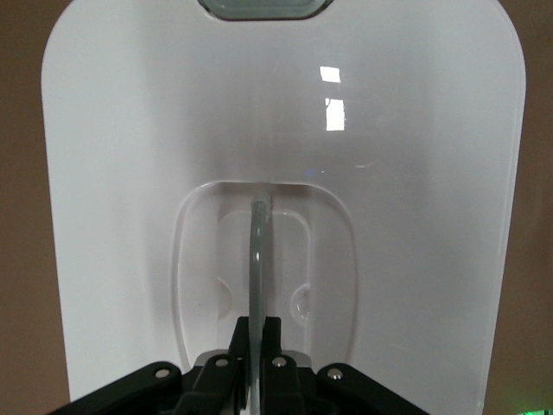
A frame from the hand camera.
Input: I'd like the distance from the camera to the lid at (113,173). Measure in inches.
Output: 7.4 in.
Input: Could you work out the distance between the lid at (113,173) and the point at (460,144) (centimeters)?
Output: 19.6 cm.
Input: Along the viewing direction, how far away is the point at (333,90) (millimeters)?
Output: 181 mm.
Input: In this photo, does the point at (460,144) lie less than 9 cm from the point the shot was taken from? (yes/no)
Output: No.
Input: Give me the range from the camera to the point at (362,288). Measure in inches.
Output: 7.8 in.
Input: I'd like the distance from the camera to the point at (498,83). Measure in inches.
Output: 7.0 in.
